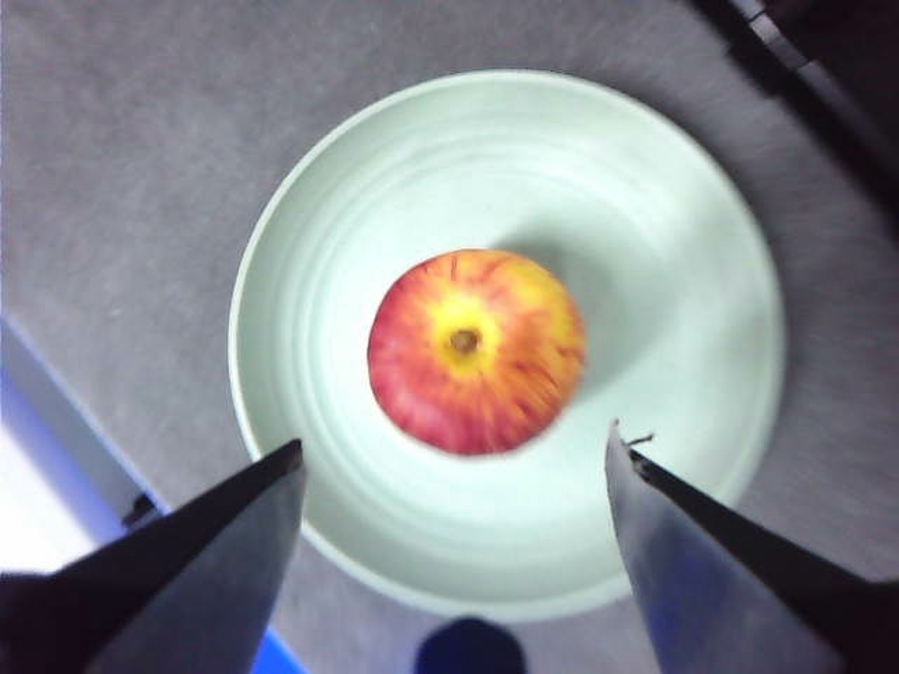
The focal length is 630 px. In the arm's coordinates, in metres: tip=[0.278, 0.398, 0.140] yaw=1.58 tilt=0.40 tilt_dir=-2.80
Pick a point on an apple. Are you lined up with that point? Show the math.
Apple: pixel (475, 340)
Where the gripper would land: (482, 424)
Gap right in the image ≈ -0.003 m
Gap up in the image ≈ 0.025 m
Image right, in the arm's axes = (cos(yaw), sin(yaw)) = (cos(1.58), sin(1.58)) = (-0.009, 1.000)
Image up, in the arm's axes = (-sin(yaw), cos(yaw)) = (-1.000, -0.009)
Move = gap right × image right + gap up × image up = -0.003 × (-0.009, 1.000) + 0.025 × (-1.000, -0.009) = (-0.025, -0.003) m
Target = tip + move = (0.278, 0.398) + (-0.025, -0.003) = (0.253, 0.395) m
Distance to move = √((-0.025)² + (-0.003)²) = 0.025 m
Lined up (within 0.02 m)? 0.025 ≥ 0.02, so no
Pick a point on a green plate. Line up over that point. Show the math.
Green plate: pixel (548, 167)
Where the gripper would land: (482, 424)
Gap right in the image ≈ 0.019 m
Gap up in the image ≈ 0.090 m
Image right, in the arm's axes = (cos(yaw), sin(yaw)) = (cos(1.58), sin(1.58)) = (-0.009, 1.000)
Image up, in the arm's axes = (-sin(yaw), cos(yaw)) = (-1.000, -0.009)
Move = gap right × image right + gap up × image up = 0.019 × (-0.009, 1.000) + 0.090 × (-1.000, -0.009) = (-0.090, 0.018) m
Target = tip + move = (0.278, 0.398) + (-0.090, 0.018) = (0.188, 0.416) m
Distance to move = √((-0.090)² + 0.018²) = 0.092 m
Lined up before the move (within 0.02 m)? 0.092 ≥ 0.02, so no
